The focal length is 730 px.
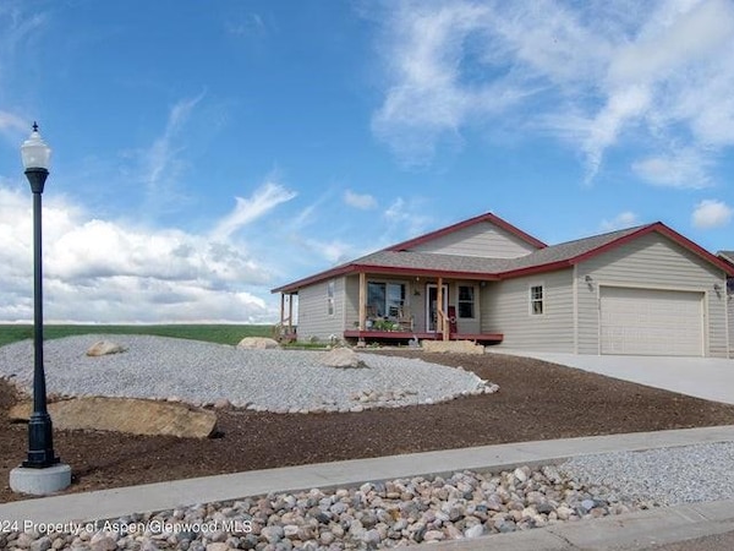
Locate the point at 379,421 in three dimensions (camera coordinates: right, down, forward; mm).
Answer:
(176, 2006, 10063)

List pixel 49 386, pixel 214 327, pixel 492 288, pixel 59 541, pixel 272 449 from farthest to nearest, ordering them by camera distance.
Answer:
pixel 214 327 > pixel 492 288 > pixel 49 386 > pixel 272 449 > pixel 59 541

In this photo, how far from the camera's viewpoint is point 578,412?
1167 cm

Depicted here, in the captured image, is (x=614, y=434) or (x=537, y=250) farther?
(x=537, y=250)

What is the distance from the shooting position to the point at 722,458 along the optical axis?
8.87 m

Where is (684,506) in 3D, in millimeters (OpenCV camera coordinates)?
(3006, 2184, 6960)

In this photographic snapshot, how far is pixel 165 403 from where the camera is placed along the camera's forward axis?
9744mm

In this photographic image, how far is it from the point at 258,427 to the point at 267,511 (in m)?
3.29

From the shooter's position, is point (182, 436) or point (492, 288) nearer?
point (182, 436)

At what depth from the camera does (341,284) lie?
2512 cm

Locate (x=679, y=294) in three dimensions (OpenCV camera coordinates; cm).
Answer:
(997, 61, 2344)

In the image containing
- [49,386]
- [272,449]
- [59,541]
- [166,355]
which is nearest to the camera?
[59,541]

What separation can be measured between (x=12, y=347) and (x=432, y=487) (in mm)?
13762

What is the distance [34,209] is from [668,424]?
9388mm

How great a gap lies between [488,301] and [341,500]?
2017cm

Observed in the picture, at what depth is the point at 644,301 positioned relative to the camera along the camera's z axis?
22746 mm

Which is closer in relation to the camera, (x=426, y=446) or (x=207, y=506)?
(x=207, y=506)

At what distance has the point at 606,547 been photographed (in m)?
5.76

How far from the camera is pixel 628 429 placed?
1079 centimetres

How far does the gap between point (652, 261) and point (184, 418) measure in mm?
18064

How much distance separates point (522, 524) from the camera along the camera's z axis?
632cm

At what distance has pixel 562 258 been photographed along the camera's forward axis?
73.1 feet

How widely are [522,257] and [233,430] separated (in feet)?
65.4
